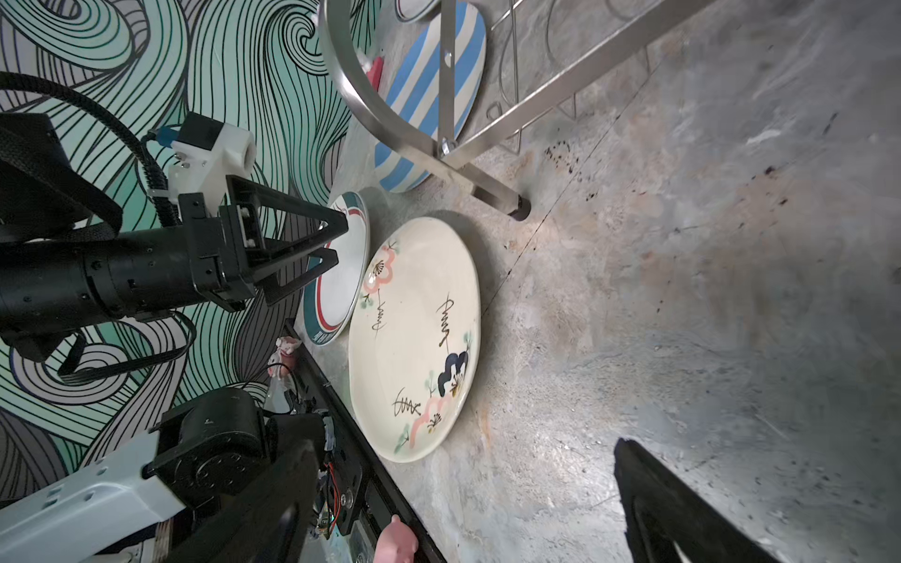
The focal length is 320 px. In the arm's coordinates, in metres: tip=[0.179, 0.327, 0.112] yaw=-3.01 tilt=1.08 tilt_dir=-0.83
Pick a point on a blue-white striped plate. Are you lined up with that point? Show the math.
Blue-white striped plate: pixel (411, 100)
Spot straight below the gripper: (611, 431)
Gap right in the image ≈ -0.184 m
Gap up in the image ≈ 0.344 m
Image right, in the arm's axes = (cos(yaw), sin(yaw)) = (cos(-3.01), sin(-3.01)) = (-0.991, -0.131)
Image up, in the arm's axes = (-sin(yaw), cos(yaw)) = (0.131, -0.991)
Move = gap right * image right + gap up * image up = -0.184 * (-0.991, -0.131) + 0.344 * (0.131, -0.991) = (0.227, -0.317) m
Target = tip + move = (0.179, 0.327) + (0.227, -0.317) = (0.406, 0.010) m
Length of the move = sqrt(0.227^2 + (-0.317)^2) = 0.390 m
Lined up (within 0.02 m)? 0.390 >= 0.02, so no
